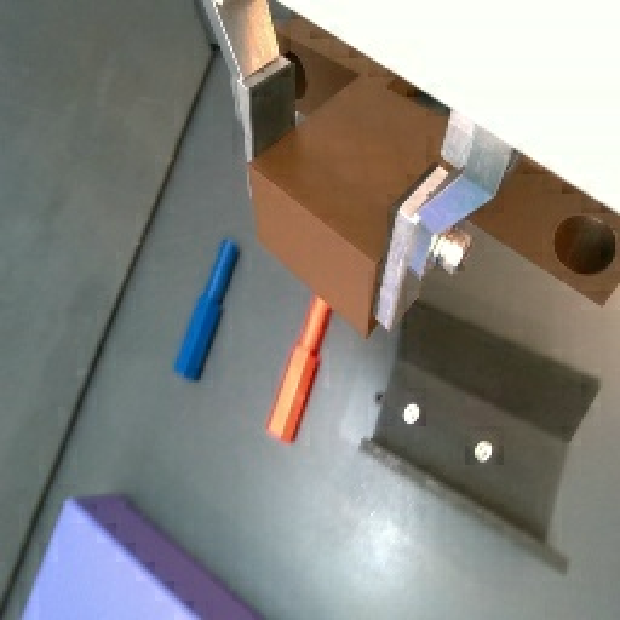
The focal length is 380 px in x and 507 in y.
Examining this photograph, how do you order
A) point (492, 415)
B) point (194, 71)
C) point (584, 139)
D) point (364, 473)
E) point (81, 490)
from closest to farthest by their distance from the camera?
point (584, 139) → point (492, 415) → point (364, 473) → point (81, 490) → point (194, 71)

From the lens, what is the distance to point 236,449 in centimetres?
32.1

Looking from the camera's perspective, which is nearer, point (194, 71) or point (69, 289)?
point (69, 289)

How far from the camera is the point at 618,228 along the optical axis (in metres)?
0.14

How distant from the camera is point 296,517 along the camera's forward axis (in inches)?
11.61

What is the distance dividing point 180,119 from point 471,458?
367 millimetres

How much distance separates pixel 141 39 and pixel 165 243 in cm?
15.5

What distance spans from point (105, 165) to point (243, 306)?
0.18 metres

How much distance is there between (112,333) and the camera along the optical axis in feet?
1.26

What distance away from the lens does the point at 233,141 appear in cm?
38.9

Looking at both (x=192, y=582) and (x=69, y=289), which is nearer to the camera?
(x=192, y=582)

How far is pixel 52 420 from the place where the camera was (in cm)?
36.0

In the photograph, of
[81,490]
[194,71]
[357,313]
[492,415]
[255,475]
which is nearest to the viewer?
[357,313]

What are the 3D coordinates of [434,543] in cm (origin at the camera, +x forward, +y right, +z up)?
(26.4, 9.2, -12.2)

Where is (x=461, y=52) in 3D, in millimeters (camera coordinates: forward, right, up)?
(66, 28, 34)

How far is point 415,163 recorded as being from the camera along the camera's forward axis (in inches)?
6.05

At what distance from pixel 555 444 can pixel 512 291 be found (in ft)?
0.28

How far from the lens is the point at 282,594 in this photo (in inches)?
11.27

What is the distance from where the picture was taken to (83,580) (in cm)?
27.6

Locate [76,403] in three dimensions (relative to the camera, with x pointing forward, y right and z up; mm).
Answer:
(371, -223, -67)

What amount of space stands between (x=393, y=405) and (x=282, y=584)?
0.437 ft

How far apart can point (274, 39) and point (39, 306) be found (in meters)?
0.32

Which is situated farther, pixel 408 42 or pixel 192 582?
pixel 192 582
